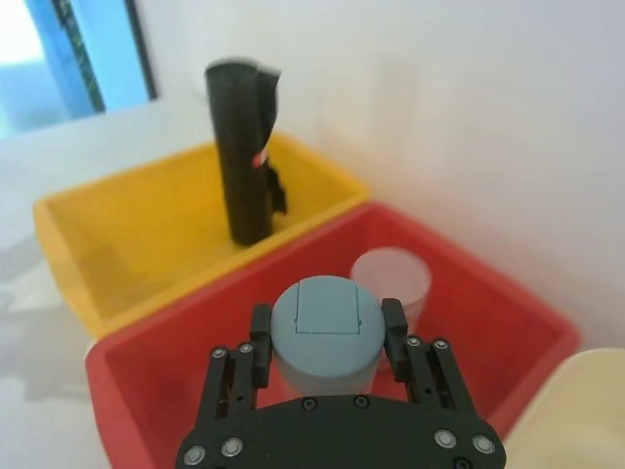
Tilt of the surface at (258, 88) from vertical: 6°
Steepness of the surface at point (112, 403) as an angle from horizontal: 1°
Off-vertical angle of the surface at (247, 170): 2°
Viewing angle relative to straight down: 45°
